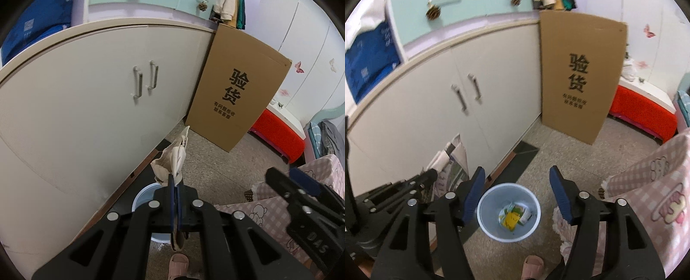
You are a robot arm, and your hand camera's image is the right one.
### Now find how far the bin at pixel x=509, y=216 is from pixel x=482, y=139. In centimetres, please. Roughly is fine. Reply in plain English.
Straight-line distance, pixel x=482, y=139 to the bin at pixel x=509, y=216: 42 centimeters.

### At what distance from the camera does the bin at pixel x=509, y=216 appear? In centimetres, please. Roughly is fine. Reply in plain English.
In camera coordinates, the bin at pixel x=509, y=216 has a depth of 63 centimeters.

### Pixel x=441, y=139 is how far from pixel x=626, y=79? In centimetres, please. Roughly is fine. Reply in plain English.
Going straight from pixel x=626, y=79 to pixel x=441, y=139 covers 126 centimeters.

### Which is farther away in this picture, pixel x=470, y=148 or pixel x=561, y=195? Reply in plain English.
In this photo, of pixel x=470, y=148 and pixel x=561, y=195, the more distant one is pixel x=470, y=148.

